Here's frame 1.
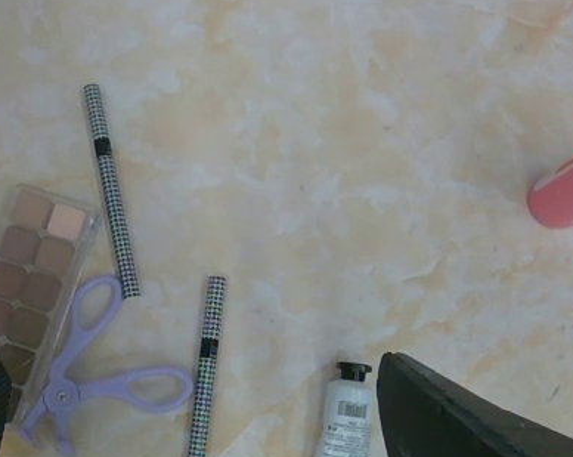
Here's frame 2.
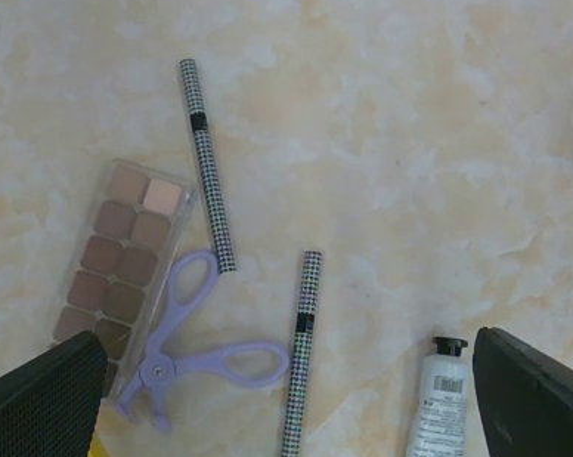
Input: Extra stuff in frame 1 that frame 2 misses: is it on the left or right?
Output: right
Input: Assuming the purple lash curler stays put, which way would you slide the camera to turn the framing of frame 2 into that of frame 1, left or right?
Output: right
